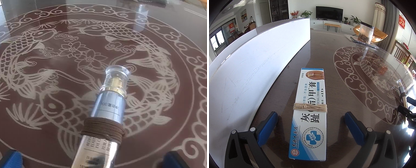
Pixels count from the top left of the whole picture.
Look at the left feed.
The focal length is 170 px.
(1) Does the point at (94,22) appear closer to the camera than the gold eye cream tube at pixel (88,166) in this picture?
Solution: no
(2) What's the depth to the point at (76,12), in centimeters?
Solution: approx. 26.6cm
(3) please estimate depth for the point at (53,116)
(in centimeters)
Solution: approx. 12.9cm
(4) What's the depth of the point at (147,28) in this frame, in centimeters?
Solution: approx. 24.1cm
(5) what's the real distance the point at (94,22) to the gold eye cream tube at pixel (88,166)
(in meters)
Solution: approx. 0.210m
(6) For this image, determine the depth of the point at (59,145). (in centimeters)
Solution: approx. 11.3cm
